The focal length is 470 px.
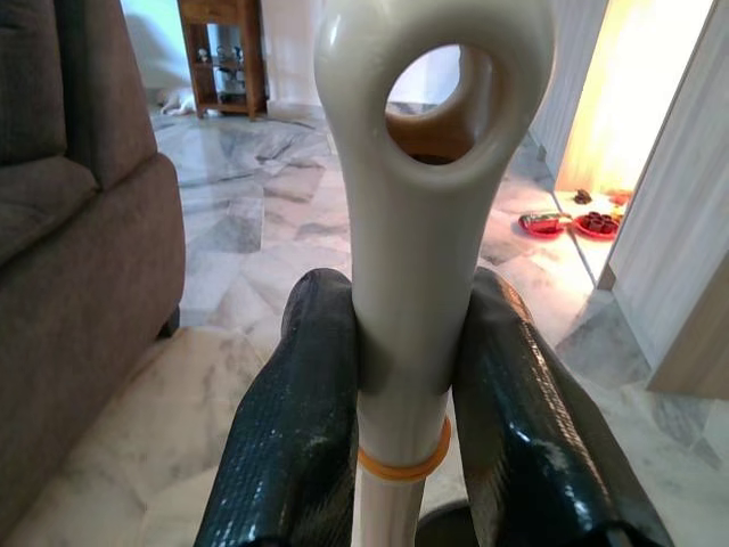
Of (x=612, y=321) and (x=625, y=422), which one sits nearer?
(x=625, y=422)

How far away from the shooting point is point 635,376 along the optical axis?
1.053 m

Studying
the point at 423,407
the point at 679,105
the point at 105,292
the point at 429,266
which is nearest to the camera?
the point at 429,266

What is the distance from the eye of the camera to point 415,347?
79 millimetres

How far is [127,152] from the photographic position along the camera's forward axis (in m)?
0.841

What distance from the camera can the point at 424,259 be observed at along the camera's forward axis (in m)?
0.068

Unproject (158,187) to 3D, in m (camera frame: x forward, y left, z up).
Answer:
(0.903, 0.406, 0.162)

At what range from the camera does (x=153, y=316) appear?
0.957 metres

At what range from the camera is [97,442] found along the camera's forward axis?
2.941ft

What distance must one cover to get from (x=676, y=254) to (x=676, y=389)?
29.5cm

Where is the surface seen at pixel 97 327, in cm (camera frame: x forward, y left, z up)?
(79.1, 46.1, -9.7)

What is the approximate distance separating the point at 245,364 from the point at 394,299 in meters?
1.045

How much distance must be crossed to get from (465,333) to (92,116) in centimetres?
90.5

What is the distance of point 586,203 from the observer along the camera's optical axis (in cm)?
166.5

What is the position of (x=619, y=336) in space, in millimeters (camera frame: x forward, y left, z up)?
(1158, -628, -164)

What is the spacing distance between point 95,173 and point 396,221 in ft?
2.911

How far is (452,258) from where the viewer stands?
7.0 centimetres

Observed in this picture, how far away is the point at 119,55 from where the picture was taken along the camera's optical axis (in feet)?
2.682

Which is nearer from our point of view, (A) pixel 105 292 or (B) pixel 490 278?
(B) pixel 490 278

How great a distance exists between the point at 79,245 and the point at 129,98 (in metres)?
0.284

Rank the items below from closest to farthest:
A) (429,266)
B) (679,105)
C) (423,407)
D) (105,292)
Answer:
1. (429,266)
2. (423,407)
3. (105,292)
4. (679,105)

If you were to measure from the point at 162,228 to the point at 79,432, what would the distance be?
0.394m

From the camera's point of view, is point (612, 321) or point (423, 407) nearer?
point (423, 407)
